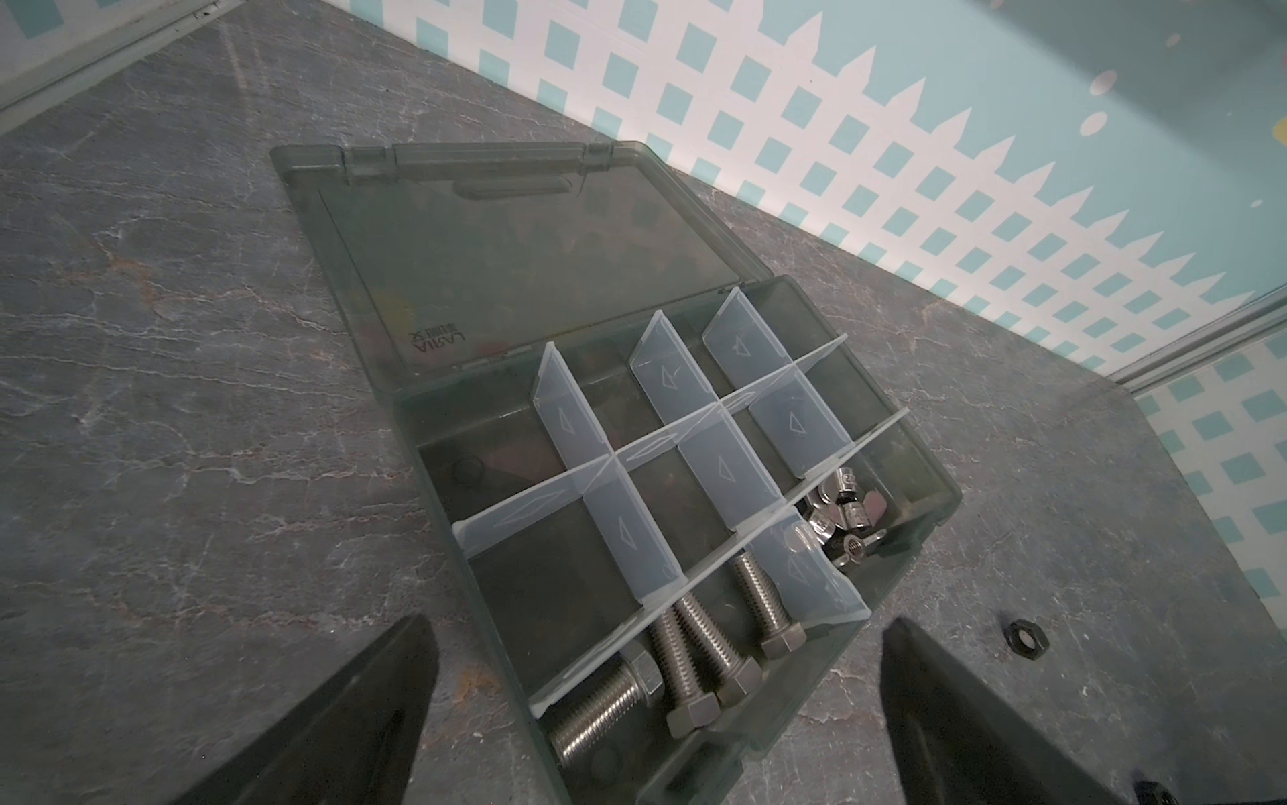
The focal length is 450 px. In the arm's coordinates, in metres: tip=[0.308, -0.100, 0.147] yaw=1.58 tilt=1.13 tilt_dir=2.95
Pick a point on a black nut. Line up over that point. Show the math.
Black nut: pixel (1025, 635)
Going straight down, the gripper lands at: (556, 684)
Offset right in the image ≈ 0.338 m
Offset up in the image ≈ 0.036 m
Image right, in the arm's axes = (cos(yaw), sin(yaw)) = (cos(1.58), sin(1.58)) = (-0.009, 1.000)
Image up, in the arm's axes = (-sin(yaw), cos(yaw)) = (-1.000, -0.009)
Move = offset right · image right + offset up · image up = 0.338 · (-0.009, 1.000) + 0.036 · (-1.000, -0.009) = (-0.039, 0.338) m
New position = tip + move = (0.308, -0.100) + (-0.039, 0.338) = (0.269, 0.238) m
Distance to move = √((-0.039)² + 0.338²) = 0.340 m
Lined up before moving (within 0.02 m)? 0.340 ≥ 0.02, so no
